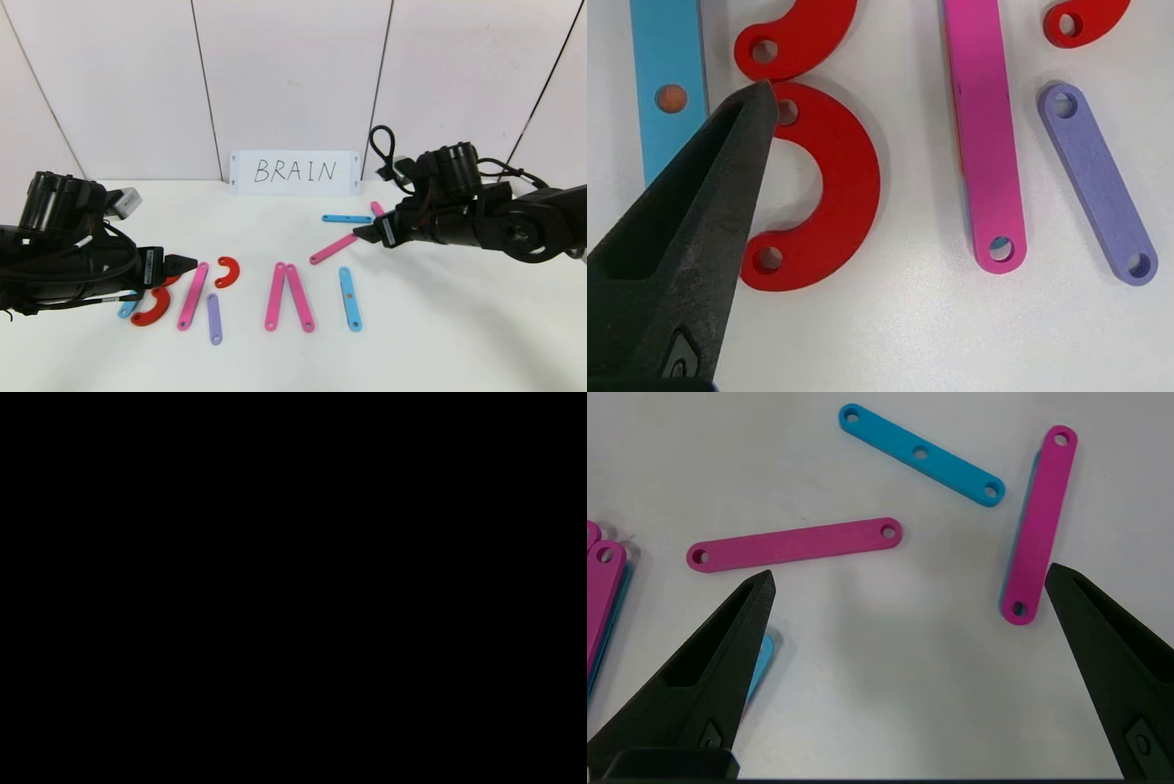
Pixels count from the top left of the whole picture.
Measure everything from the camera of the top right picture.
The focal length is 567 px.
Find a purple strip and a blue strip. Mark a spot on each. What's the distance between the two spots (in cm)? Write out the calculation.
Purple strip: pixel (1098, 183), depth ≈ 22.2 cm
Blue strip: pixel (663, 37), depth ≈ 18.0 cm
Offset across the image ≈ 15.8 cm
Depth offset = 22.2 − 18.0 = 4.2 cm
Total distance = √(offset across the image² + depth offset²) = √(15.8² + 4.2²) = 16.3 cm
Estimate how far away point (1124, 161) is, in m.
0.233
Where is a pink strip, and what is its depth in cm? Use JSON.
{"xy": [980, 91], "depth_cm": 21.0}
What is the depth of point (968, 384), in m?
0.215
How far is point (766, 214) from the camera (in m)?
0.199
